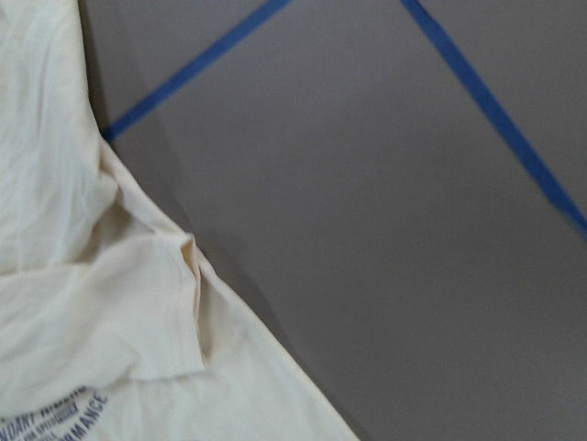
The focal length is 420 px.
Q: Guess how far the spot at [18, 286] is from the lens. In inches, please. Roughly is fine. Answer in a sentence.
A: The distance between the lens and the spot at [18, 286] is 11 inches.
Q: the depth at the spot at [94, 373] (inches)? Roughly is fine. Answer in a sentence.
A: The distance between the lens and the spot at [94, 373] is 11 inches.
Q: the depth at the spot at [382, 200] (inches)? Roughly is fine. Answer in a sentence.
A: The distance between the camera and the spot at [382, 200] comes out to 10 inches.
Q: Can you tell how far the spot at [367, 173] is from the camera (inches)? Roughly is fine. Answer in a sentence.
A: The spot at [367, 173] is at a depth of 10 inches.
Q: What depth would a depth sensor at the camera report for the spot at [182, 207] (inches)? Roughly is fine. Answer in a sentence.
A: The spot at [182, 207] has a depth from the camera of 11 inches.
Q: what's the real distance the spot at [367, 173] to the spot at [18, 286]
In inches, please. Roughly is fine. Answer in a sentence.
A: The distance from the spot at [367, 173] to the spot at [18, 286] is 10 inches.
Q: Check whether the distance from the camera to the spot at [417, 406] exceeds 4 inches.
A: yes
